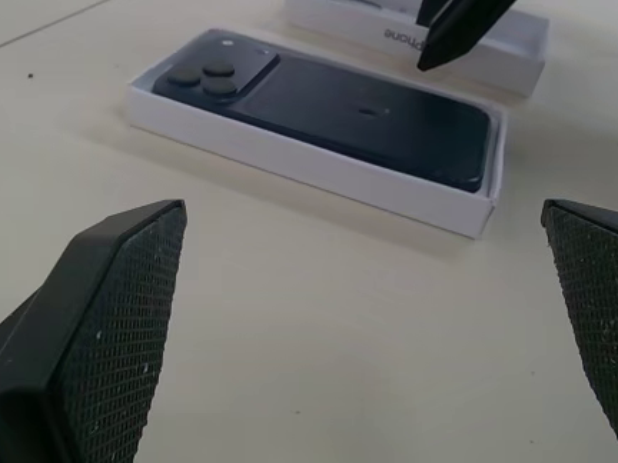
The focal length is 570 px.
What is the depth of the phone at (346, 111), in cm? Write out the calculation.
True size ≈ 16.3 cm
Endpoints: (172, 58), (488, 154)
Size in the image = √((488 − 172)² + (154 − 58)²) = 330 px
Depth = focal length × true size / size in the image = 570 × 16.3 / 330 = 28.2 cm
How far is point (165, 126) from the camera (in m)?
0.26
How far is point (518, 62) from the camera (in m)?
0.36
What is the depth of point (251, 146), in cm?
25.3
